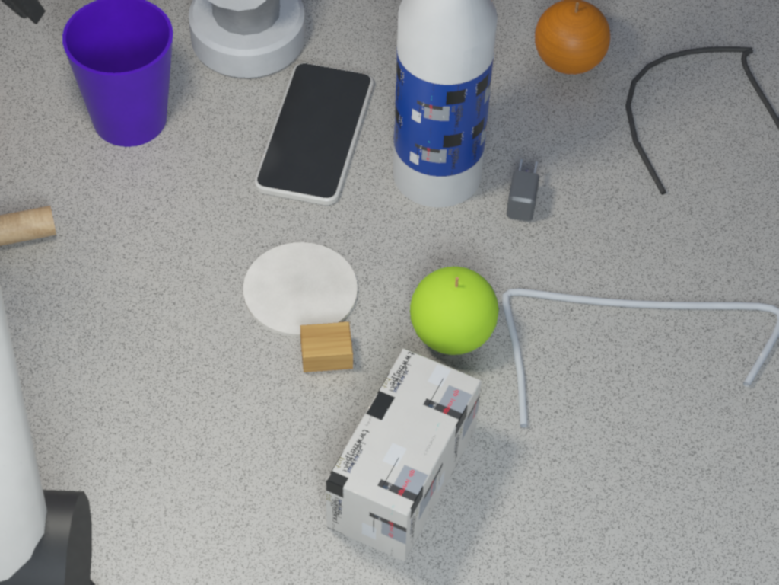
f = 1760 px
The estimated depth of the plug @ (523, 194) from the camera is 145 centimeters.
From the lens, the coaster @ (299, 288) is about 141 centimeters away.
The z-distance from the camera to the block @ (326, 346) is 136 centimeters.
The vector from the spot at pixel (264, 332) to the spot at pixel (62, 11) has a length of 41 centimeters.
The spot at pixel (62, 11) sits 160 centimeters from the camera.
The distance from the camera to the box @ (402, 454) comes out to 125 centimeters.
